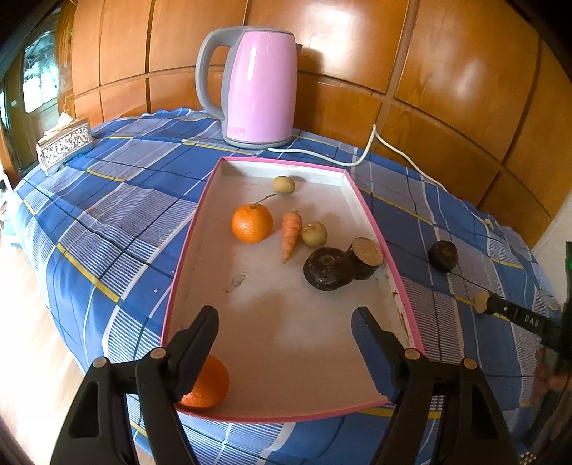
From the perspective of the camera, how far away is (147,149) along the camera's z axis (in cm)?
35.8

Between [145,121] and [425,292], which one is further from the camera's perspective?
[145,121]

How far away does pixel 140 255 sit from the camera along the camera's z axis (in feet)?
0.615

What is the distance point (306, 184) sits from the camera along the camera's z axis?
30.7 centimetres

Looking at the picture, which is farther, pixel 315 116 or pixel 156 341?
pixel 315 116

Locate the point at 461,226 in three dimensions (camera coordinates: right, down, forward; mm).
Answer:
(369, -47, 345)

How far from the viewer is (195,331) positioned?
0.281 ft

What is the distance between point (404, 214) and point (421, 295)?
0.160m

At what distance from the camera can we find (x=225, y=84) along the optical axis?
297 mm

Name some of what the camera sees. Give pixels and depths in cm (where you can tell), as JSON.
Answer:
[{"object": "pink kettle", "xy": [259, 89], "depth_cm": 29.7}, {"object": "silver tissue box", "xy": [64, 146]}, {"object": "pink-rimmed tray", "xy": [190, 233], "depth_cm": 18.1}, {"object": "carrot", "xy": [290, 234], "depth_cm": 21.4}, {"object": "cut chunk", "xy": [365, 257], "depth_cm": 19.1}, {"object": "dark root", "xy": [325, 268], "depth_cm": 18.1}]

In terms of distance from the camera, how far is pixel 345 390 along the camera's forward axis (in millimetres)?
133

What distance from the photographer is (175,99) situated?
52.7 centimetres

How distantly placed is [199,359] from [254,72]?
390mm

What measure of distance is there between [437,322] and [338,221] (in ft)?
0.553

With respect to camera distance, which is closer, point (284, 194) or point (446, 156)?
point (284, 194)

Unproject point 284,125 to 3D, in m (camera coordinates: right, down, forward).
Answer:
(0.000, -0.230, 0.365)

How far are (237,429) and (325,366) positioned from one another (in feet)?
0.273

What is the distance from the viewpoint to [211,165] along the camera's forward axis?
1.055 feet
